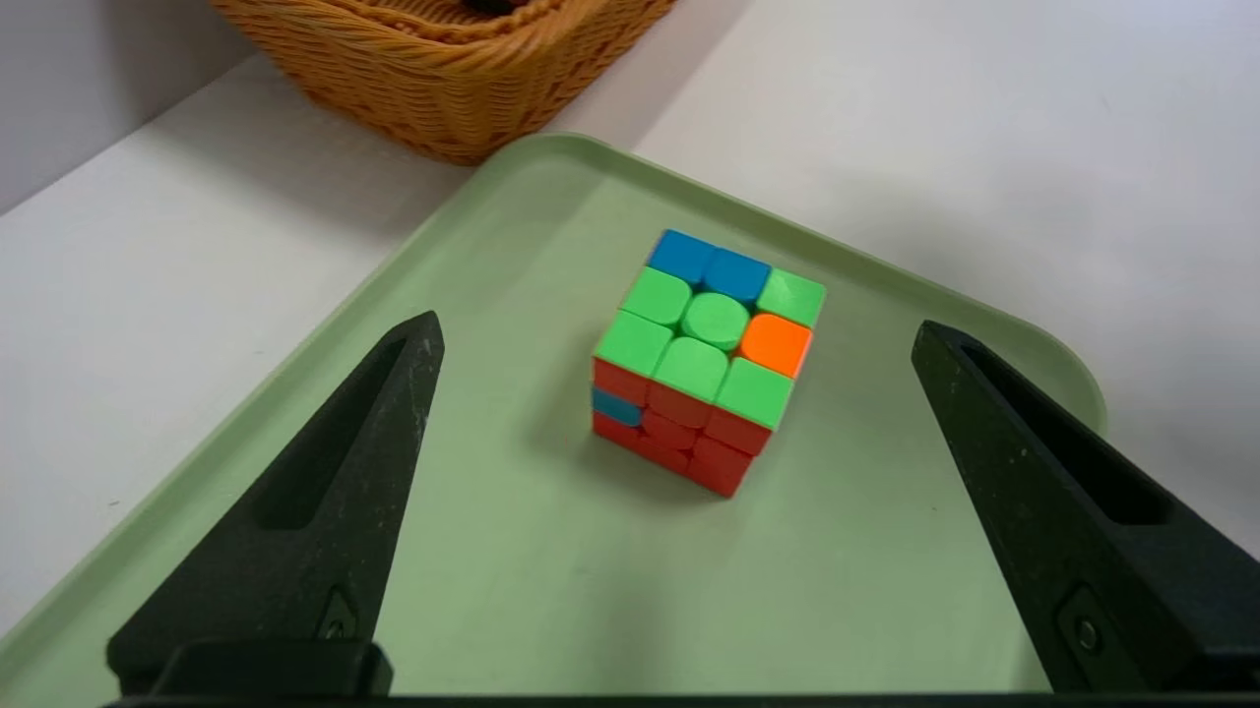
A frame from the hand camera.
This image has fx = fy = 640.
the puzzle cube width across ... 5 cm
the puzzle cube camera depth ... 18 cm
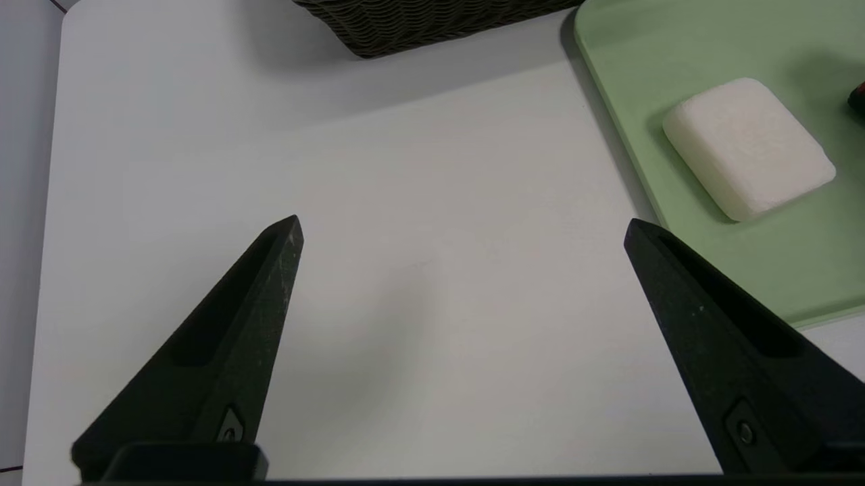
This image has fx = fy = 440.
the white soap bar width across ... 7 cm
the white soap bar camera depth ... 26 cm
